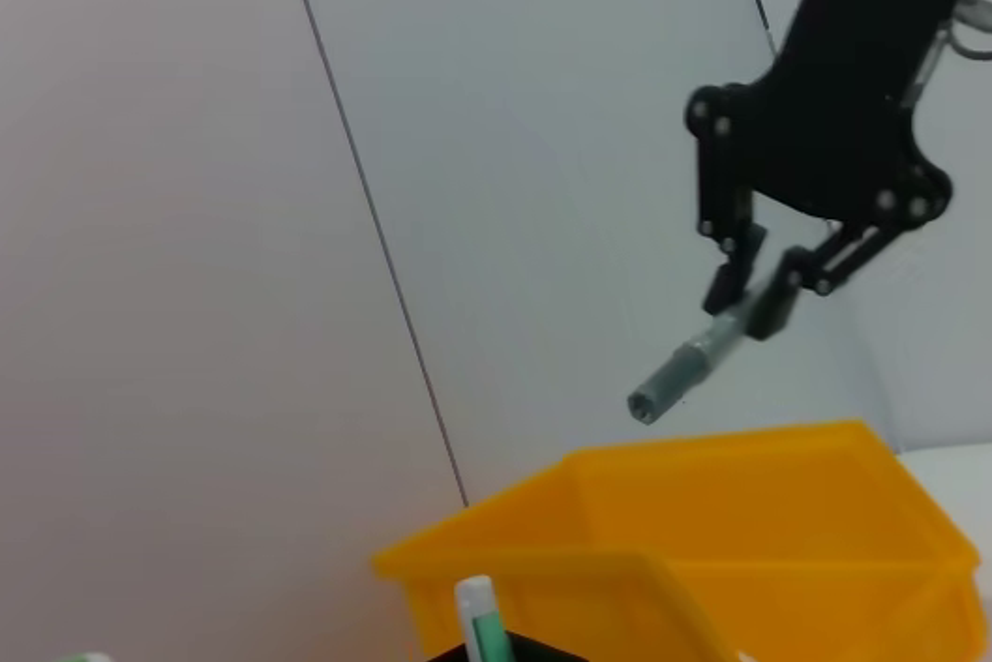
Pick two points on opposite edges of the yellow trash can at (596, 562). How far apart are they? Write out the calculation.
Real size: about 25.8 cm
Endpoints: (375, 562), (977, 562)
Size in the image = 977 - 375 = 602 px
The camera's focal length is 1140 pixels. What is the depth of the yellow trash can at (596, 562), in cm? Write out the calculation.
Depth = focal length * real size / size in the image = 1140 * 25.8 / 602 = 48.9 cm
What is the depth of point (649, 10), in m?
0.821
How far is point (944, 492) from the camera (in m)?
0.767
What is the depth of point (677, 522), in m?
0.565
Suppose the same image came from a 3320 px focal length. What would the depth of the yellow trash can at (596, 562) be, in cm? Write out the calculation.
Depth = focal length * real size / size in the image = 3320 * 25.8 / 602 = 142.3 cm
